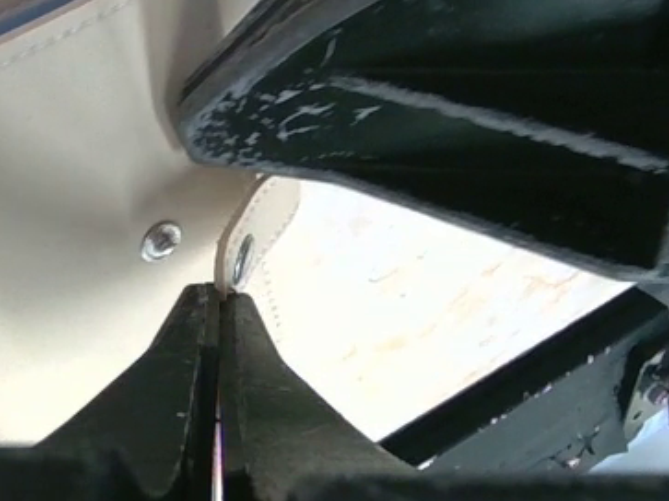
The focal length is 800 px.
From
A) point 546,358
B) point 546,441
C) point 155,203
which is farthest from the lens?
point 546,441

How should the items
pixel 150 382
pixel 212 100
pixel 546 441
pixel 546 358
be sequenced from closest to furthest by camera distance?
pixel 150 382, pixel 212 100, pixel 546 358, pixel 546 441

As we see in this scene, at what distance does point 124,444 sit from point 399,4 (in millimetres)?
64

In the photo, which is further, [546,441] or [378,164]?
[546,441]

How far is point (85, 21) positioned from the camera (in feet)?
0.393

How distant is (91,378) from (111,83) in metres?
0.069

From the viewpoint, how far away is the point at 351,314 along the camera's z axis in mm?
244

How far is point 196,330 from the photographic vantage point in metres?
0.118

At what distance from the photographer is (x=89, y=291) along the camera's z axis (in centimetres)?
15.1

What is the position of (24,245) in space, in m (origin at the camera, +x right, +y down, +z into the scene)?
(-0.056, -0.001, 0.137)

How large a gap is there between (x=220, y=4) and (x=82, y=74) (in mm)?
36

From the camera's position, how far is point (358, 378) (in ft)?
0.886

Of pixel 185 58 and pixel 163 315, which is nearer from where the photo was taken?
pixel 185 58

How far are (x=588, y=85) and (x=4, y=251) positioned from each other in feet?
0.319

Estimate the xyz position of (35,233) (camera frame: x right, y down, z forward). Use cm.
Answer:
(-5.3, -0.3, 13.6)

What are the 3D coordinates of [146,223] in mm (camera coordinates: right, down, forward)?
(-36, -5, 150)

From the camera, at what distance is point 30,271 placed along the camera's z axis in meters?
0.141

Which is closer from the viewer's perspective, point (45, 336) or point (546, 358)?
point (45, 336)

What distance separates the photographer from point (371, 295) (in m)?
0.243

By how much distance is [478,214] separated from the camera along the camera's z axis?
0.126 m

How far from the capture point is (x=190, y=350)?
4.23 inches

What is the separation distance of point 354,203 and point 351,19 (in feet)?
0.348

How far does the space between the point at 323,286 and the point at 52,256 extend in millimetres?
98
